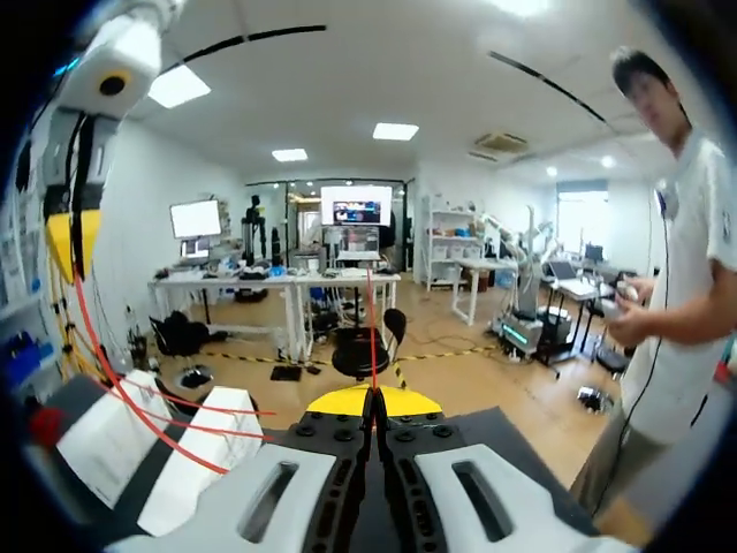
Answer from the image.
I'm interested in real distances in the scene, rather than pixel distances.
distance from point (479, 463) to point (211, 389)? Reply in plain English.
The distance of point (479, 463) from point (211, 389) is about 6.6 feet.
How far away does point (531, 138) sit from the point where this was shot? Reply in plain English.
Looking through the camera, point (531, 138) is about 8.5 feet away.
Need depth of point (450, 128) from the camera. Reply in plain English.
The photo places point (450, 128) at a depth of 9.4 feet.
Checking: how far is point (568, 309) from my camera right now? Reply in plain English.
In this image, the depth of point (568, 309) is roughly 9.8 feet.
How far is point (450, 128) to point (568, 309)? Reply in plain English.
In the real scene, point (450, 128) and point (568, 309) are separated by 11.0 feet, point to point.
